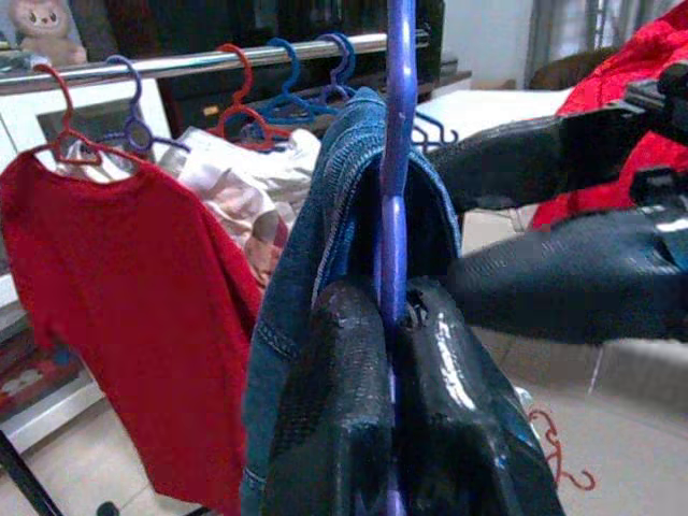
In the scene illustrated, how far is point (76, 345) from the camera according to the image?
2.118ft

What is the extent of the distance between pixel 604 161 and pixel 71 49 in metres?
1.268

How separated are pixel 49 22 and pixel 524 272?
1.300 m

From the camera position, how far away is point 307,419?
61 millimetres

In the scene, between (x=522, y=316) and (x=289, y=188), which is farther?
(x=289, y=188)

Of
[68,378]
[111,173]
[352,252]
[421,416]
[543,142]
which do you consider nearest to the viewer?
[421,416]

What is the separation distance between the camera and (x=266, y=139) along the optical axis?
0.561 meters

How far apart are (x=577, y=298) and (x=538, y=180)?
0.231 feet

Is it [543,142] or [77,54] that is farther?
[77,54]

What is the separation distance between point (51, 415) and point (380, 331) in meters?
1.205

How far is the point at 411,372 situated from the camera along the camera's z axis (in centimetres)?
6.7

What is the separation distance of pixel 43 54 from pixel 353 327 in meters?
1.294

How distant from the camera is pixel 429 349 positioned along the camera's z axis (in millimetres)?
67

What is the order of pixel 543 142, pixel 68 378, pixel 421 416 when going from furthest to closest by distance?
pixel 68 378 > pixel 543 142 > pixel 421 416

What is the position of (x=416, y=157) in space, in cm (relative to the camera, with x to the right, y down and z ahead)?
(1.6, -2.3, 9.9)

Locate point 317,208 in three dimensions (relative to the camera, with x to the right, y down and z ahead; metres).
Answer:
(-0.009, -0.016, 0.137)

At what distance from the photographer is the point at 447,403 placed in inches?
2.36

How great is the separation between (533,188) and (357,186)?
93mm

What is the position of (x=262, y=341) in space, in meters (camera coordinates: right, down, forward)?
(-0.032, 0.032, 0.169)

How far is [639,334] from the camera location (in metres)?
0.111

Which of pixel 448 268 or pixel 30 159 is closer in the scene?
pixel 448 268

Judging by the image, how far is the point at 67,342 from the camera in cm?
64.1

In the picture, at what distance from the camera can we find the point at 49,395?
3.416 ft
